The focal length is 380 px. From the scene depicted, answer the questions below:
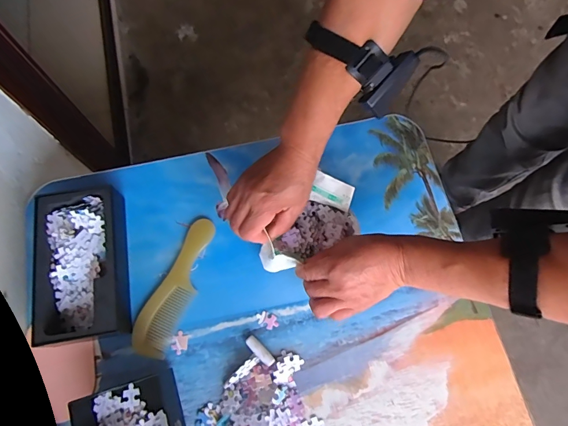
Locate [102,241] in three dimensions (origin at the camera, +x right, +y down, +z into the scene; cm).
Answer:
(-22.8, 3.6, 47.9)

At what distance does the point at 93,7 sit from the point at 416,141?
3.936ft

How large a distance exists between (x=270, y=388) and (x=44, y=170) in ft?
1.566

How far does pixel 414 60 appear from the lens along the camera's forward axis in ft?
1.286

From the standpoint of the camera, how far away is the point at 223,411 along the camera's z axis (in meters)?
0.443

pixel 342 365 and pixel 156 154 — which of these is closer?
pixel 342 365

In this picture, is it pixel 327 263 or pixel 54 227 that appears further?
pixel 54 227

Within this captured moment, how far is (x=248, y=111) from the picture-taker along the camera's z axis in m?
1.130

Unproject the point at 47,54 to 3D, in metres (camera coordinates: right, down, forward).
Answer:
(-0.690, -0.462, 1.110)

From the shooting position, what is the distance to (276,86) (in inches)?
45.17

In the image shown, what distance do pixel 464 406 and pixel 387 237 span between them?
0.232 m

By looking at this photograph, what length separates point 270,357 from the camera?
46.3 centimetres

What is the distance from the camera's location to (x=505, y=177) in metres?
0.794

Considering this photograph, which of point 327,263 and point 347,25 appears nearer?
point 347,25

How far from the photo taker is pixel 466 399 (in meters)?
0.455

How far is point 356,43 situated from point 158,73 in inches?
38.77

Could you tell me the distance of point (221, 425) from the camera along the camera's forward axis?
0.438m

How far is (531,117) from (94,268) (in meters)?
0.689

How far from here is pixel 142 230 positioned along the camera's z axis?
514mm

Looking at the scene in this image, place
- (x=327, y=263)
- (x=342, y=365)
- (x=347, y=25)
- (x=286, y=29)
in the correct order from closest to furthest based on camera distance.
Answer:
(x=347, y=25) → (x=327, y=263) → (x=342, y=365) → (x=286, y=29)

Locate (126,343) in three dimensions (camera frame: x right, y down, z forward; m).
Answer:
(-0.195, 0.161, 0.470)

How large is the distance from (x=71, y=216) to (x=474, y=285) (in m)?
0.468

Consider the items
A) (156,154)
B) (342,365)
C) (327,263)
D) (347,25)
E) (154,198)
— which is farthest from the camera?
(156,154)
